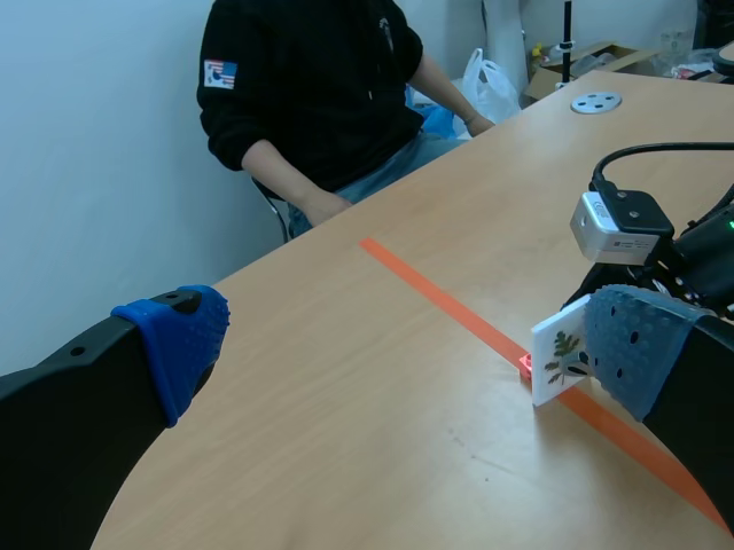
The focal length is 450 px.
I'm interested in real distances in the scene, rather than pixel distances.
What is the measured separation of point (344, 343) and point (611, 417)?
259 mm

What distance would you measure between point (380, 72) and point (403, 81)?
0.086 m

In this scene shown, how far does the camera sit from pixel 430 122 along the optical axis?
6.617 feet

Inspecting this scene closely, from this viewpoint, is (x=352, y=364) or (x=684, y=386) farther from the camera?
(x=352, y=364)

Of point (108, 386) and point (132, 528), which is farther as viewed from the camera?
point (132, 528)

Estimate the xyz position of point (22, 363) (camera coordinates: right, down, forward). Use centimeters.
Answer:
(-65.9, 15.0, 84.3)

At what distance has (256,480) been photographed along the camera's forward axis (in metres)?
0.390

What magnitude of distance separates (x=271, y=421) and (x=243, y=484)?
0.204ft

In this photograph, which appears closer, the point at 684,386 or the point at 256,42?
the point at 684,386

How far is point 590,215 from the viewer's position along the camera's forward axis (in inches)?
10.43

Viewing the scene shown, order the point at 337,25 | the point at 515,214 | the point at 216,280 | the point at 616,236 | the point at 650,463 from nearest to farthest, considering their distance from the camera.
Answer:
the point at 616,236 < the point at 650,463 < the point at 515,214 < the point at 337,25 < the point at 216,280

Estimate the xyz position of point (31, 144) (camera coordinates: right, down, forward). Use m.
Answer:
(-0.581, -0.240, 0.764)

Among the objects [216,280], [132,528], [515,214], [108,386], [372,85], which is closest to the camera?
[108,386]

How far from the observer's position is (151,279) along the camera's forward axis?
0.980m

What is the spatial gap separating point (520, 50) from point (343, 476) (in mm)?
2507

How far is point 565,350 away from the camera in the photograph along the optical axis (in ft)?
1.110

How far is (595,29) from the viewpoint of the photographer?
7.532 ft

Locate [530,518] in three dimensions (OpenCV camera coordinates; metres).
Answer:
(0.111, 0.163, 0.312)

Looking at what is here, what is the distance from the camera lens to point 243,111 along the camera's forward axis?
2.784ft

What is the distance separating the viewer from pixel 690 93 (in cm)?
68.9

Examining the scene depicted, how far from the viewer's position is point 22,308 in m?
0.821

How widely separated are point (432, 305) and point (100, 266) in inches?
28.94

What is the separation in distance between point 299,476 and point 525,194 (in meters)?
0.450
